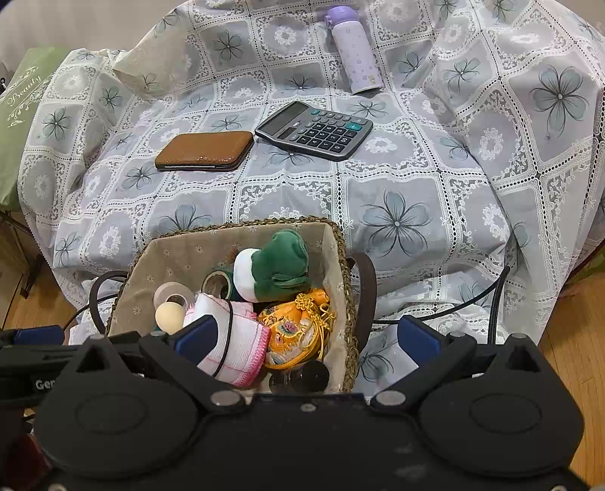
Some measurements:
[request] Relative to the camera, is the crammed basket @ <339, 242> farther off than the calculator @ <314, 128>?
A: Yes
B: No
[reply] B
[request] Tell me how far into the scene point <229, 157> sits, measured from the camera.
A: 72.7 centimetres
B: 104.4 centimetres
C: 50.6 centimetres
D: 35.2 centimetres
[reply] D
[request] Would you say point <318, 337> sits under 20 centimetres away from the camera?
A: No
B: Yes
[reply] A
[request] Let me know the depth of point <338, 298>.
A: 35.3 centimetres
B: 23.9 centimetres
[reply] B
[request] Check whether the distance from the camera to point <290, 357> is below 50 centimetres.
A: Yes
B: No
[reply] A
[request] Does the camera see point <130, 209> at a greater distance than point <527, 98>?
A: No
B: Yes
[reply] B
[request] Camera-to-point <262, 315> range?
A: 43.4 centimetres
B: 27.7 centimetres
[reply] B
[request] Not the pixel distance, the real one: how far is the crammed basket @ <339, 242> from the calculator @ <314, 128>?
A: 11.5 centimetres
B: 20.7 centimetres
[reply] B
